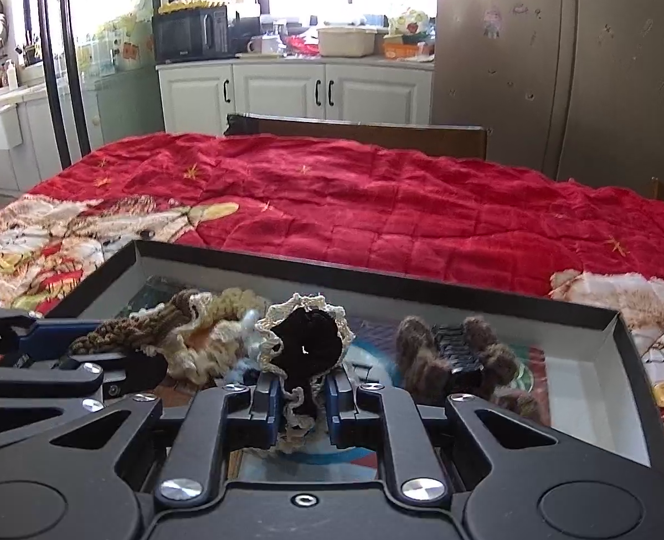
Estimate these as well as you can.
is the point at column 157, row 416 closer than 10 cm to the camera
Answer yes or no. yes
